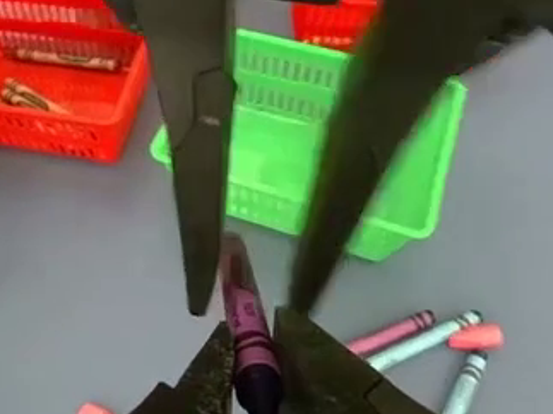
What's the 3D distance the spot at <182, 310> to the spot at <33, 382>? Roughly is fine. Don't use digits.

Nine centimetres.

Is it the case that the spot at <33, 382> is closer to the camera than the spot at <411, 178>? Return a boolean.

True

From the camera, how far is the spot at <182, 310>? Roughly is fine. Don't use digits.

Thirty-one centimetres.

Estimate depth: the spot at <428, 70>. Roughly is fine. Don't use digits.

Eleven centimetres.

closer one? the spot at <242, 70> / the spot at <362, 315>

The spot at <362, 315>.

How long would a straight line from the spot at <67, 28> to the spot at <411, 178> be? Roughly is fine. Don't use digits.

Twenty-six centimetres.

